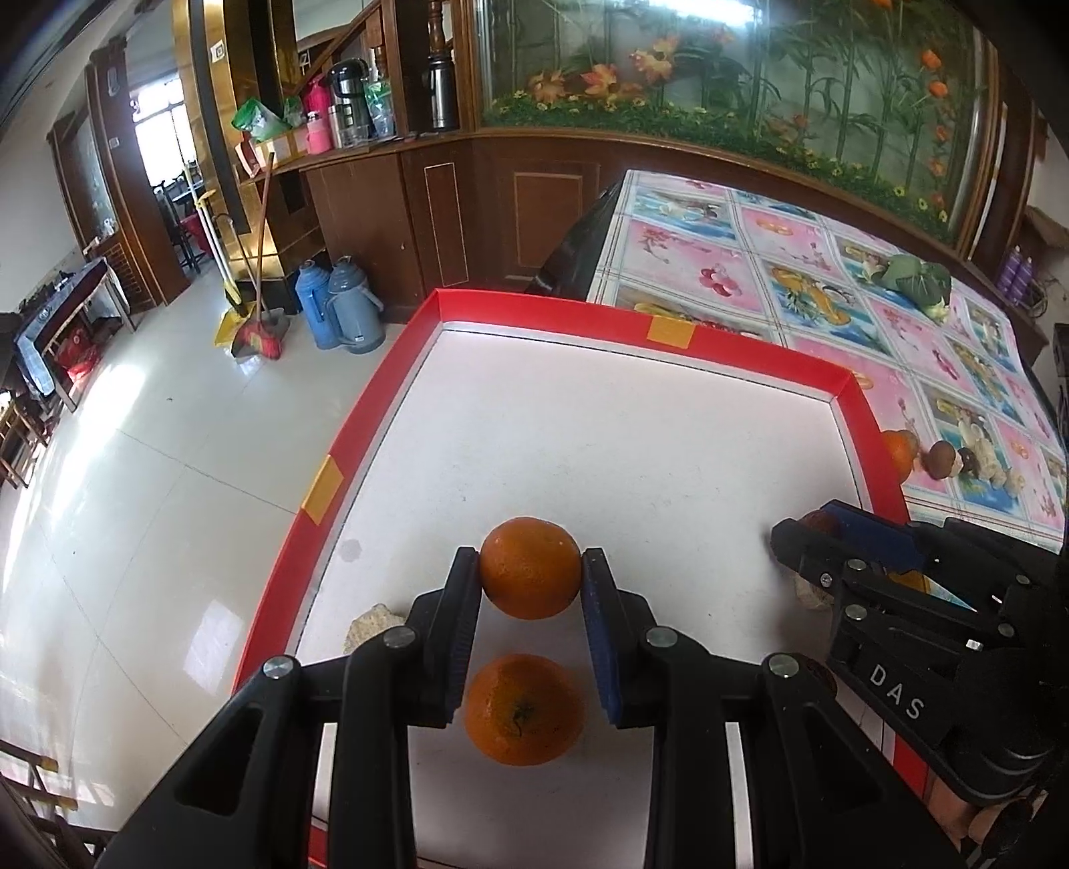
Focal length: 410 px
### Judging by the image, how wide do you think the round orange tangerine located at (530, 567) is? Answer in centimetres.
roughly 2.8 cm

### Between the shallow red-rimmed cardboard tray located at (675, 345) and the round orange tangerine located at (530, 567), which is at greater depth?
the shallow red-rimmed cardboard tray

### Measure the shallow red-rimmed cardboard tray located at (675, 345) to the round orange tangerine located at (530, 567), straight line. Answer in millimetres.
roughly 159 mm

